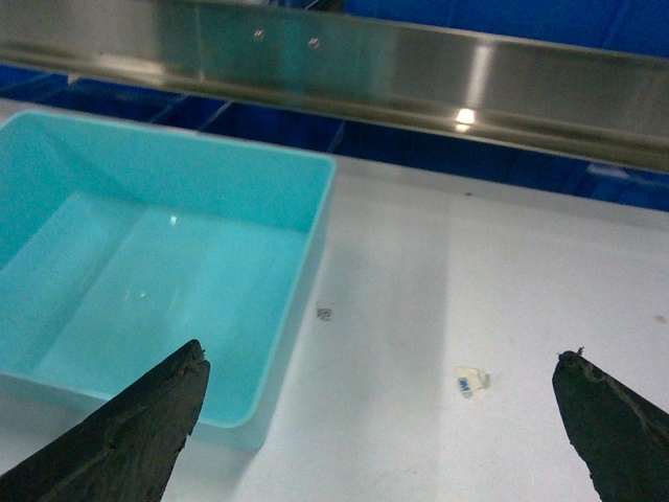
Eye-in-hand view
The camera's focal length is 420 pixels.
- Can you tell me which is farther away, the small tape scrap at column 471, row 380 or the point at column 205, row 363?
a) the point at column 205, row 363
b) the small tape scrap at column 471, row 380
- b
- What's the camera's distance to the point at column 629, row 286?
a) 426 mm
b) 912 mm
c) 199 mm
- a
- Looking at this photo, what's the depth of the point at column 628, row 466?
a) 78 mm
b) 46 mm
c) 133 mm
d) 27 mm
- a
